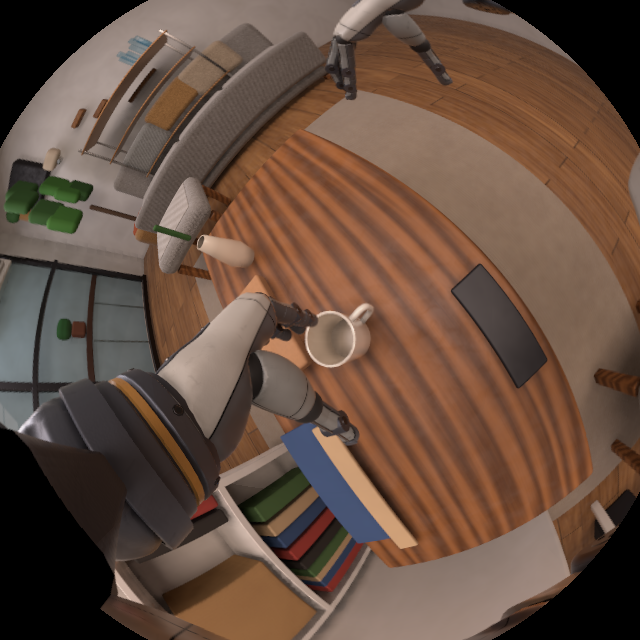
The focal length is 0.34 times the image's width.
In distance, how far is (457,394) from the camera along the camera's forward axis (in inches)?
12.45

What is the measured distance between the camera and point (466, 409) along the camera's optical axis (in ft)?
0.998

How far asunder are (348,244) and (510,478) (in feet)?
1.978

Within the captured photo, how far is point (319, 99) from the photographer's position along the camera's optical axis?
1.073m

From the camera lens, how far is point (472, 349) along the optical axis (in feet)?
1.017

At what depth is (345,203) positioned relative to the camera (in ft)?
1.466

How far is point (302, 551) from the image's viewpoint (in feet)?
1.493

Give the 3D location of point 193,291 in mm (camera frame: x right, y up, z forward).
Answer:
(-1018, 229, 1550)

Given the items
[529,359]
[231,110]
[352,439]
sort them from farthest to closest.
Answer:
[231,110] → [529,359] → [352,439]

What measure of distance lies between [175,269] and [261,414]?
1001 mm

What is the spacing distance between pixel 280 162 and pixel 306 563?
4.468 feet

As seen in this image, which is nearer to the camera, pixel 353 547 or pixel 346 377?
pixel 346 377

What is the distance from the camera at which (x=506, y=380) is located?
10.70 inches

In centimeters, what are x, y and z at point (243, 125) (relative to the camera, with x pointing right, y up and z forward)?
(-59.5, 151.2, 115.0)

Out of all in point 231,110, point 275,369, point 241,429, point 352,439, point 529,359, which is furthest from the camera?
point 231,110

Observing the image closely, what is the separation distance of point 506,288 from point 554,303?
56.3 cm

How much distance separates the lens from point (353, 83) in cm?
14.1

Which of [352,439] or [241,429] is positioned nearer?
[241,429]

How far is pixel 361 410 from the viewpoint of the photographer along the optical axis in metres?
0.403

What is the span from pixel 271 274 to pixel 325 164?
0.334 metres

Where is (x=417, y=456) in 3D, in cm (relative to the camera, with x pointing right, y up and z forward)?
(18.9, -26.4, 33.7)

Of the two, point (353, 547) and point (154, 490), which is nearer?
point (154, 490)

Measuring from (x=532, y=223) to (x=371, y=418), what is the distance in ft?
3.052
